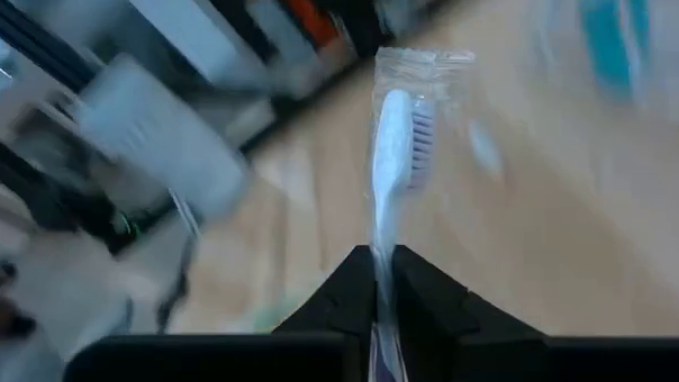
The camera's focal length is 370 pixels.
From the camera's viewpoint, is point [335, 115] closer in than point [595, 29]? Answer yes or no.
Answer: No
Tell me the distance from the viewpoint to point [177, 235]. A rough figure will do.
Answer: 59 cm
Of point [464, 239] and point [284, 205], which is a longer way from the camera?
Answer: Point [284, 205]
